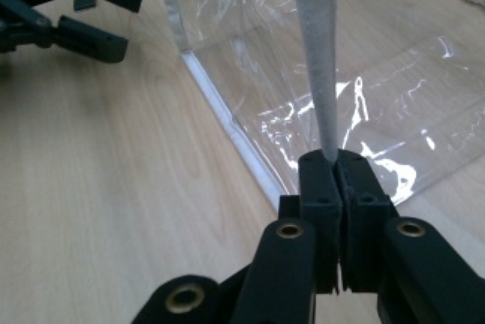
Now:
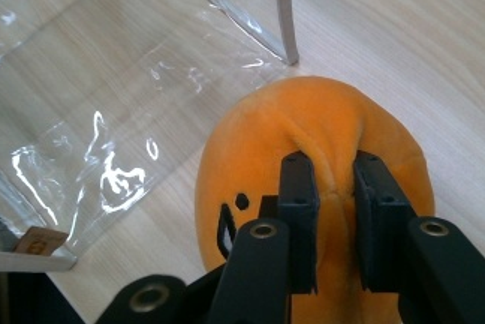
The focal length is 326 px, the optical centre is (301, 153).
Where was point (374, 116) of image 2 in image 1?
out of view
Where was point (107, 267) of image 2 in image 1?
out of view
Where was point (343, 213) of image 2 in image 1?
moved
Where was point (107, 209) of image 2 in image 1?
out of view
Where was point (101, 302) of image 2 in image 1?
out of view
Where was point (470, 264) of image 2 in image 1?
on the gripper
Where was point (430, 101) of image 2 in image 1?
out of view
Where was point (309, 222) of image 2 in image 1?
on the gripper
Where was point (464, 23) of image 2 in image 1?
out of view
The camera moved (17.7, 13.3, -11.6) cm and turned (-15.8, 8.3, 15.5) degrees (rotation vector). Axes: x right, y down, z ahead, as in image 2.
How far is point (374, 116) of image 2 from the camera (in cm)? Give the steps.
Match in image 1: out of view, so can't triangulate
Estimated depth ~ 13.6 cm
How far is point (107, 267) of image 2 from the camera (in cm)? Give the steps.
Match in image 1: out of view, so can't triangulate
Estimated depth ~ 24.4 cm
